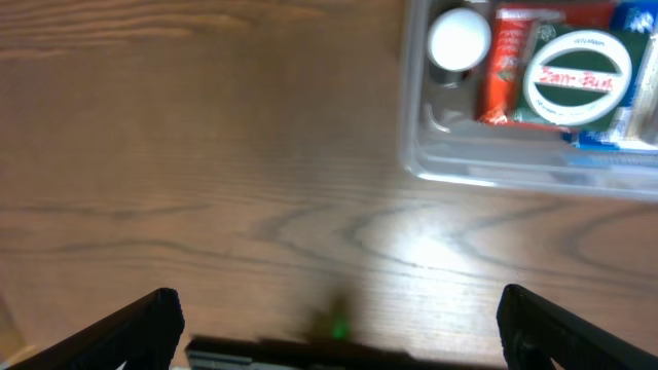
fingertips to the white cap, full move in tool frame pls
No need to be exact. Don't use digits.
Ninety-one millimetres to the right, then sixty-seven millimetres up, then one hundred ninety-two millimetres forward.

